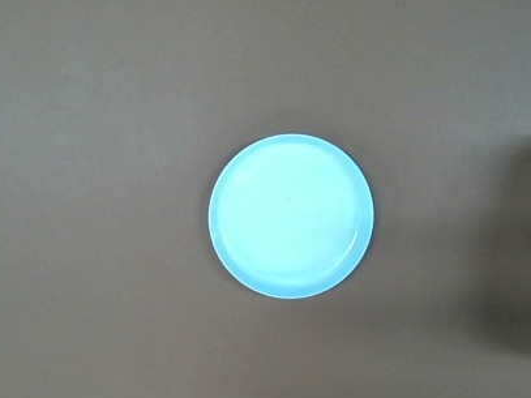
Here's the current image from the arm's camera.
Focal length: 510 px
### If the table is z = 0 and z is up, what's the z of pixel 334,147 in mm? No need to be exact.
around 20 mm

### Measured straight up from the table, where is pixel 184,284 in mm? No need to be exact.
around 0 mm

